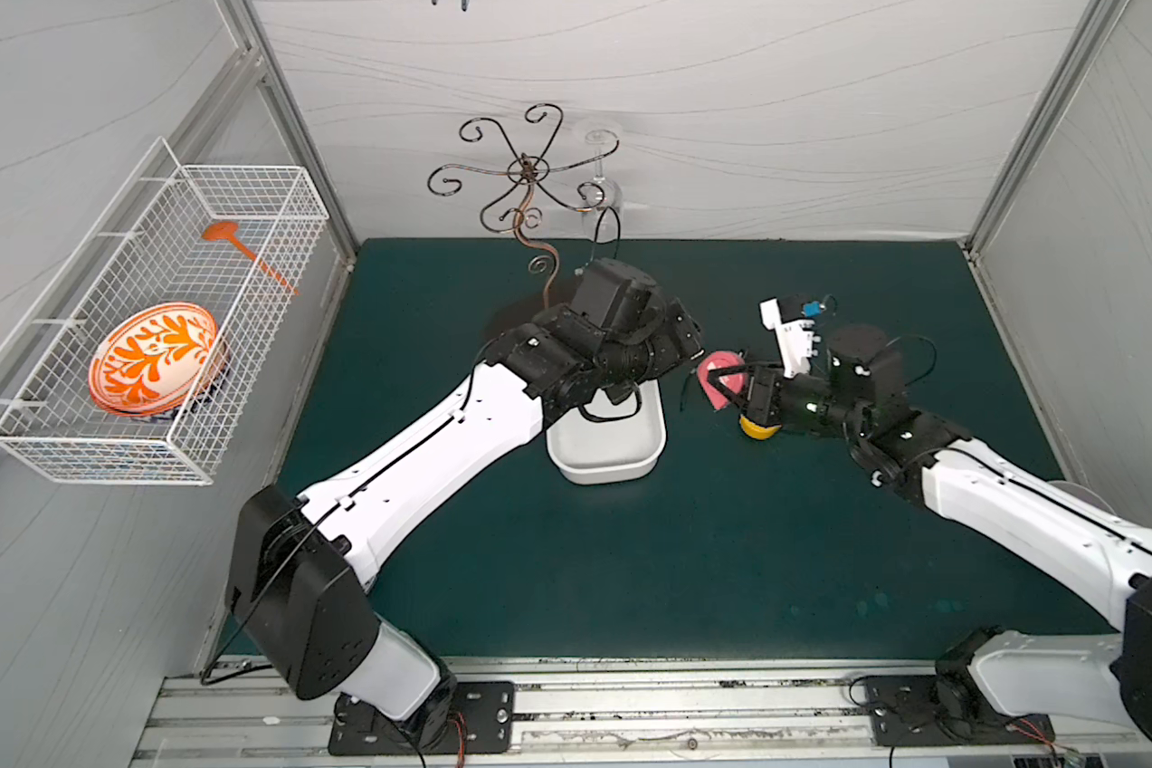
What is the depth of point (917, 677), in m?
0.771
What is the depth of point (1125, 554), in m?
0.461
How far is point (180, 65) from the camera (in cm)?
82.6
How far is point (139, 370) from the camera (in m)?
0.640
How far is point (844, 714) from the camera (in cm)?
76.2
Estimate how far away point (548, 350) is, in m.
0.575
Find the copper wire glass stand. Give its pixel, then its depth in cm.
(531, 174), 88.2 cm
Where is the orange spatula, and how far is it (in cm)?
(224, 230), 79.4 cm
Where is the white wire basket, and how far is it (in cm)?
(143, 366), 64.3 cm
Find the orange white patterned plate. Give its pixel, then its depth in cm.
(144, 354), 64.4 cm
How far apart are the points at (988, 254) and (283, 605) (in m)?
1.263
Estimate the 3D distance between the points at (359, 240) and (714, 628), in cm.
91.1
